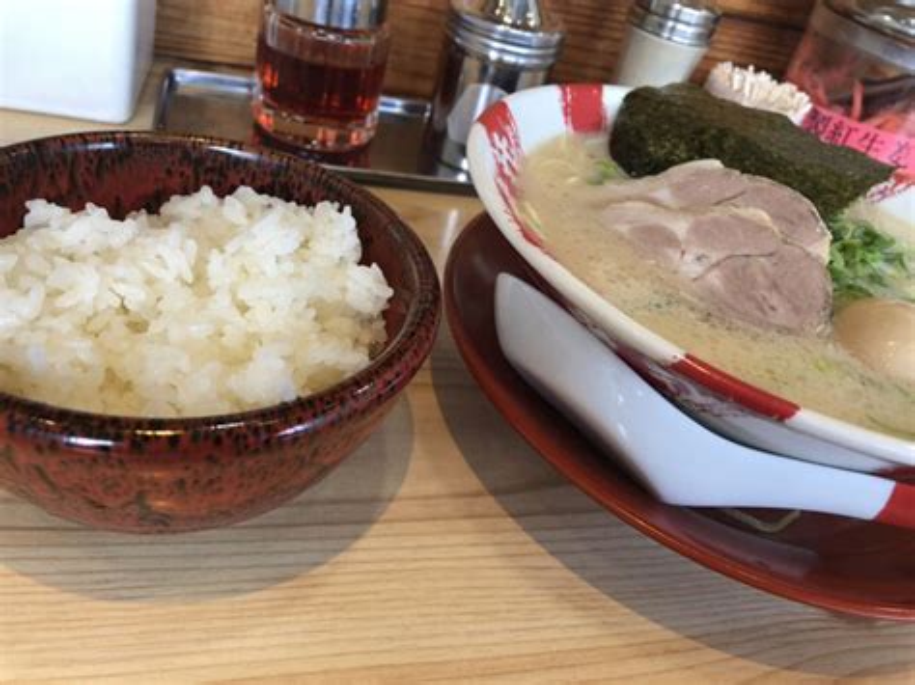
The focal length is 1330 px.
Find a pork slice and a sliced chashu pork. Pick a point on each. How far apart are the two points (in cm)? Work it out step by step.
Pork slice: pixel (728, 193), depth ≈ 44.0 cm
Sliced chashu pork: pixel (730, 242), depth ≈ 42.0 cm
Difference across the image ≈ 1.8 cm
Depth difference = 44.0 - 42.0 = 2.0 cm
Straight-line distance = √(difference across the image² + depth difference²) = √(1.8² + 2.0²) = 2.7 cm
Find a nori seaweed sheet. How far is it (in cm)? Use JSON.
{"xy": [736, 145], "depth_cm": 47.4}
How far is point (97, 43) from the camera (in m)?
0.496
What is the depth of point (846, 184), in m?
0.472
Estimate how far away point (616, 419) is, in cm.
36.6
